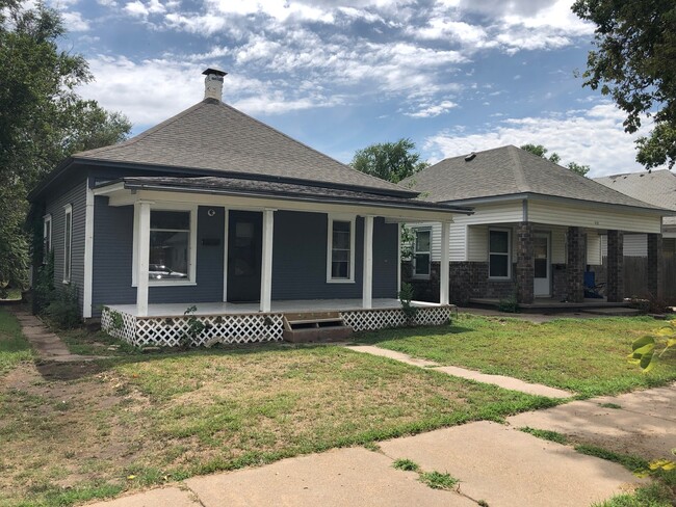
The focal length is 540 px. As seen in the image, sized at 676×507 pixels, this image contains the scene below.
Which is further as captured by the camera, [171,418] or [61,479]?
[171,418]

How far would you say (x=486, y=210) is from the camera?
16469mm

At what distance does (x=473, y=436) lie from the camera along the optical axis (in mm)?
4750

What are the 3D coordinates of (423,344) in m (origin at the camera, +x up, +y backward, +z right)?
(-1.65, -9.71, 1.55)

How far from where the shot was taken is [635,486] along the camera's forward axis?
3.74 meters

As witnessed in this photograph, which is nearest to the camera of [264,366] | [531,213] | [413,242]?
[264,366]

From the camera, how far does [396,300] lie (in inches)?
538

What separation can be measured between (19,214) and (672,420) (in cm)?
2483

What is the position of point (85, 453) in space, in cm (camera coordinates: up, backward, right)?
(-159, -427, -201)

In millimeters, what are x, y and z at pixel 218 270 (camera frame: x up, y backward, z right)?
(-375, -11703, -2601)

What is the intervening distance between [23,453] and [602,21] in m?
10.2

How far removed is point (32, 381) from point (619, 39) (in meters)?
10.6

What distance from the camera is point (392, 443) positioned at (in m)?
4.54

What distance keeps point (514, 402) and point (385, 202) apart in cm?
609

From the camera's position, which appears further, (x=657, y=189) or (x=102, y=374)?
(x=657, y=189)

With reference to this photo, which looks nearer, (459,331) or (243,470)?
(243,470)

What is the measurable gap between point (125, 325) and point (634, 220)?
1675 centimetres

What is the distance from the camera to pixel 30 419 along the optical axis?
5.13 metres

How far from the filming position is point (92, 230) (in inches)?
413

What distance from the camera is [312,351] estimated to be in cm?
870

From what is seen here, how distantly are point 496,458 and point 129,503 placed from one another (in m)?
2.71

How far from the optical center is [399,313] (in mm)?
11961

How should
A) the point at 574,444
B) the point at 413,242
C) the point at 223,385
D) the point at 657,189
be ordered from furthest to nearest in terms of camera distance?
the point at 657,189 → the point at 413,242 → the point at 223,385 → the point at 574,444
